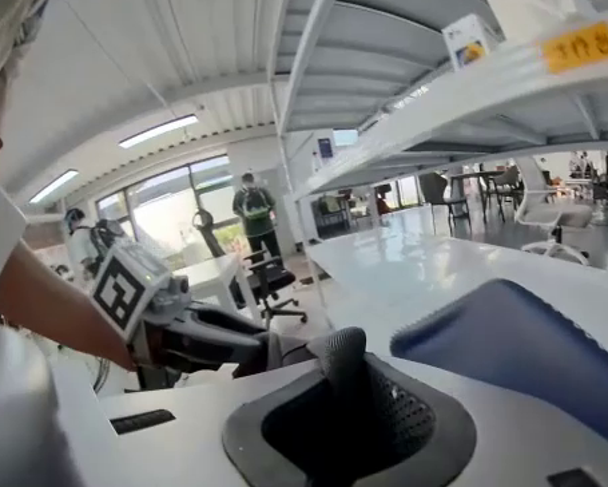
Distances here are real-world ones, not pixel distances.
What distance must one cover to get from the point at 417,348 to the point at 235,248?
4.858 metres

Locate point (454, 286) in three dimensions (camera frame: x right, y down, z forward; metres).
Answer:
(0.409, 0.118, 0.443)

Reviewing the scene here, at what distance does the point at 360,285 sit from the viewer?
653 millimetres

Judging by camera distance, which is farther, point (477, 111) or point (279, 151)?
point (279, 151)

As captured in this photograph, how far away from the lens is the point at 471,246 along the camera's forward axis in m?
0.644

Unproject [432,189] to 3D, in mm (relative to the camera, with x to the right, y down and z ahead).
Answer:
(1324, -605, 1817)

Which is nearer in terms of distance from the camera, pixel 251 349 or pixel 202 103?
pixel 251 349

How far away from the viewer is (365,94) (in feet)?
2.819

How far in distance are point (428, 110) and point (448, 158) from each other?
2.211 ft

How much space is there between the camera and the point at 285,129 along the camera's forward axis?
3.710 ft

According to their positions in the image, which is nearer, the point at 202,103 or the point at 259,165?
the point at 202,103

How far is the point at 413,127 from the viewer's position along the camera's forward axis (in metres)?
0.214

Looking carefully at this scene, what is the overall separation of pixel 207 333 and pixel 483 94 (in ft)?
1.148

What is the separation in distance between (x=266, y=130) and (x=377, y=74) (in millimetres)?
4059

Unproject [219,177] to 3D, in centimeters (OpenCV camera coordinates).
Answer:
(-192.6, -147.8, 450.9)

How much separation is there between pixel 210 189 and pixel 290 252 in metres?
2.330

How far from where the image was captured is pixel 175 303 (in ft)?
0.722

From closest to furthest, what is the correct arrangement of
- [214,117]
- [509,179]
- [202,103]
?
1. [509,179]
2. [202,103]
3. [214,117]

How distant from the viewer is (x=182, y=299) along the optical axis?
23.5cm

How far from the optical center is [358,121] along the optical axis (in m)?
1.209

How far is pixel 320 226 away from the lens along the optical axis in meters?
4.381

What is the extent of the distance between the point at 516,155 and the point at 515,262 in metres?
0.374

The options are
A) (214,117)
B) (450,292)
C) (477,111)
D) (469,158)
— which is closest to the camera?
(477,111)
